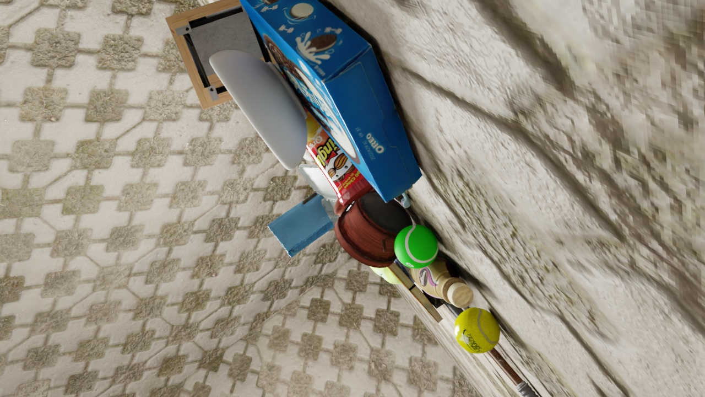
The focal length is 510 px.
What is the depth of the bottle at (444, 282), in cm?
76.3
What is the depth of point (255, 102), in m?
0.63
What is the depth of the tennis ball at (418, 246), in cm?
75.0
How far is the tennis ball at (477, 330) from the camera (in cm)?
74.6
